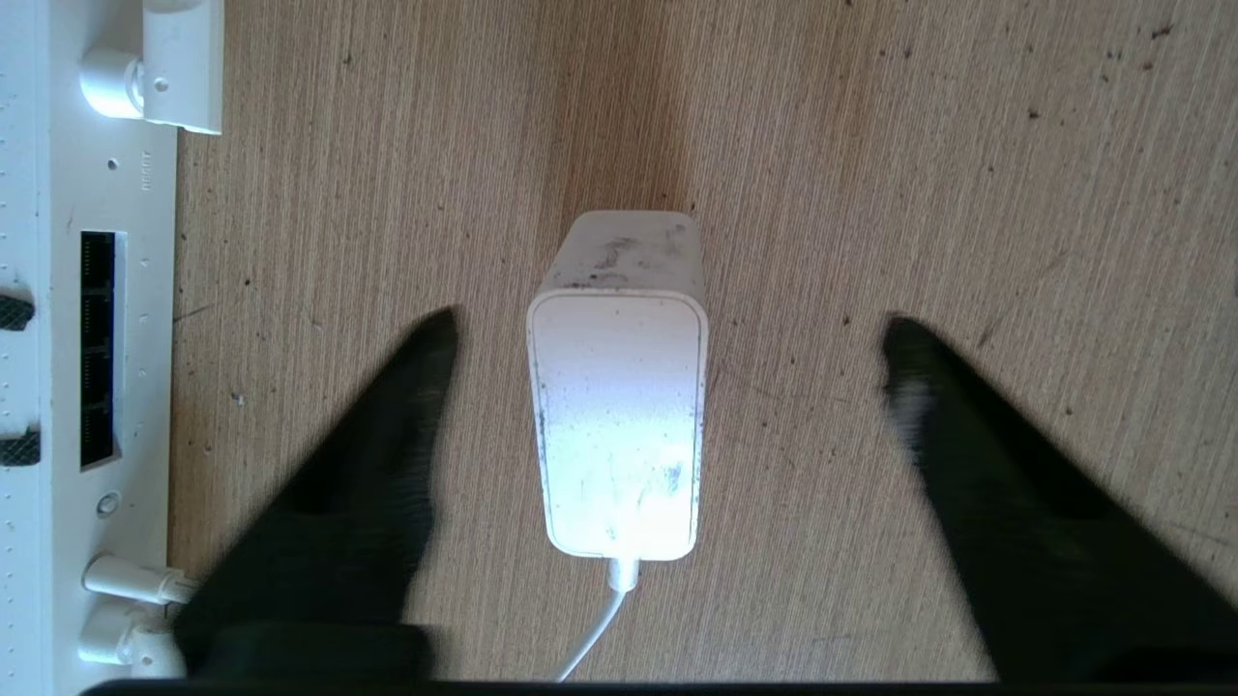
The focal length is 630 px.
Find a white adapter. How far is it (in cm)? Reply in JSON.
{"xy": [616, 312], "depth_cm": 10.3}
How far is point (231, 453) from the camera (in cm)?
19.0
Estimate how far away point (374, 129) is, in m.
0.171
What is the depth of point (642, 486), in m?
0.118
